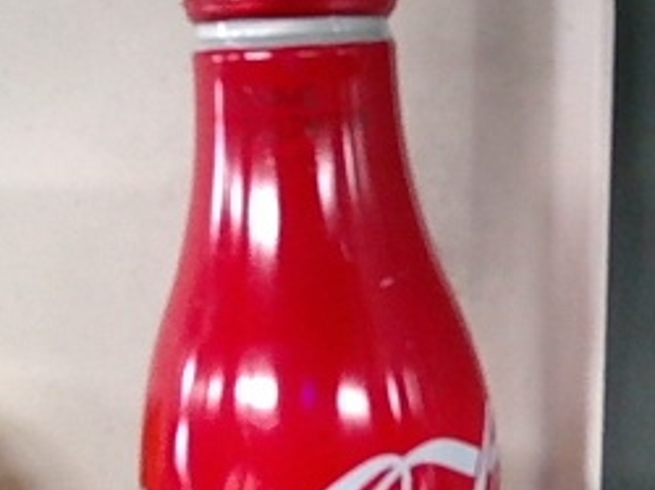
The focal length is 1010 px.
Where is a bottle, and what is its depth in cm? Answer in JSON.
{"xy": [318, 444], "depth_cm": 12.1}
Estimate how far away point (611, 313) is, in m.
0.194
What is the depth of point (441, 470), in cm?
12.6
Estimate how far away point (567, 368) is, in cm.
19.1
